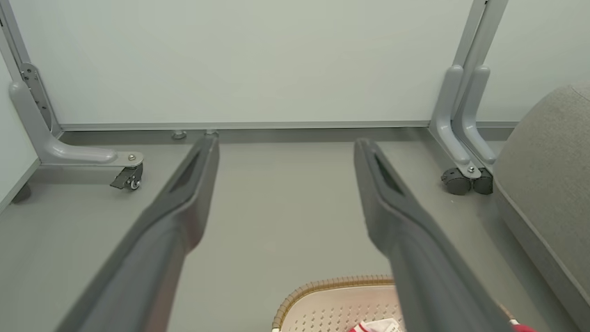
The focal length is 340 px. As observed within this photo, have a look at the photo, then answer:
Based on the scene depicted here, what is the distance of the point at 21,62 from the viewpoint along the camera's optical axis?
0.660 metres

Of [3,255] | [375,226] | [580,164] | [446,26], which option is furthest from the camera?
[446,26]

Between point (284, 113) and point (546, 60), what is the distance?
0.650 metres

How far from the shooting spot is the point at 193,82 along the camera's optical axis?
751 mm

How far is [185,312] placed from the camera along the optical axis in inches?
22.27

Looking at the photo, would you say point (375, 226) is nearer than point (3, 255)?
Yes

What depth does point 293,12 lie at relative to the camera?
0.678 metres

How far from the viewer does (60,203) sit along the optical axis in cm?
70.8

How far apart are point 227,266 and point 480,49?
731 mm

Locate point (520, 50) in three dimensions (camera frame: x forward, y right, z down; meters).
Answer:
(0.796, 0.536, -0.274)

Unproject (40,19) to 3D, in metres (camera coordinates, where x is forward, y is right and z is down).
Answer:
(0.617, -0.510, -0.292)

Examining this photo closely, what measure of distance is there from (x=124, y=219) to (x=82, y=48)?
0.371 m

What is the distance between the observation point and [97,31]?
0.650m

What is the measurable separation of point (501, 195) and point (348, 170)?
0.318 meters

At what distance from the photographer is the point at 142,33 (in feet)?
2.178

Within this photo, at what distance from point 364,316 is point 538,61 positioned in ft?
2.467

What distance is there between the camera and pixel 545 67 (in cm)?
83.6

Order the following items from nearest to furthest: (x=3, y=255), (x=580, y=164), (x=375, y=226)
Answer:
(x=375, y=226) < (x=580, y=164) < (x=3, y=255)

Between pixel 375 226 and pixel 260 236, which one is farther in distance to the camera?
pixel 260 236

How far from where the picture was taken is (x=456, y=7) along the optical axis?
0.713 metres

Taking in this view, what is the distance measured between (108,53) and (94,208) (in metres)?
0.332

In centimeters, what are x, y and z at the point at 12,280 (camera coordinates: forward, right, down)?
(57.7, -49.4, 20.3)

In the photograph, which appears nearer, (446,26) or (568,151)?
(568,151)
